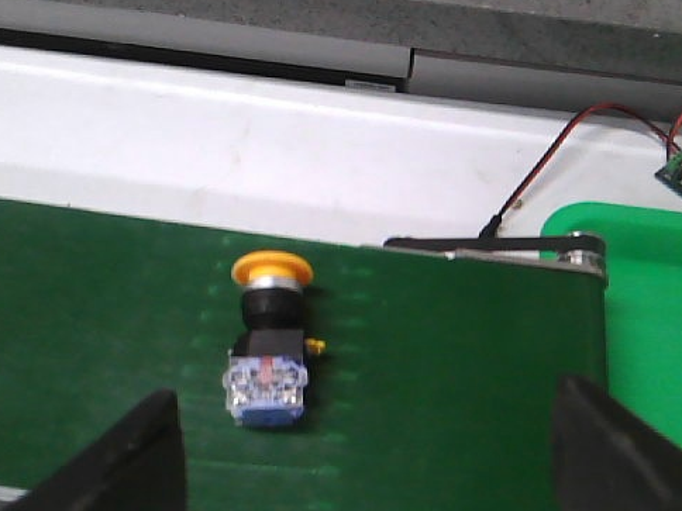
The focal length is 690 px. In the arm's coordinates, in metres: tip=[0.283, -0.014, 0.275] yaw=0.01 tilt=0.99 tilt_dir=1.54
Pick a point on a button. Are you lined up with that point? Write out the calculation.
Button: pixel (268, 341)
Where the gripper would land if it went straight down: below the image
Error right in the image ≈ -0.037 m
Error up in the image ≈ 0.104 m
Image right, in the arm's axes = (cos(yaw), sin(yaw)) = (cos(0.01), sin(0.01)) = (1.000, 0.010)
Image up, in the arm's axes = (-sin(yaw), cos(yaw)) = (-0.010, 1.000)
Move = error right × image right + error up × image up = -0.037 × (1.000, 0.010) + 0.104 × (-0.010, 1.000) = (-0.038, 0.104) m
New position = tip + move = (0.283, -0.014) + (-0.038, 0.104) = (0.245, 0.090) m
Length of the move = √((-0.038)² + 0.104²) = 0.111 m
Lined up (within 0.02 m)? 0.111 ≥ 0.02, so no
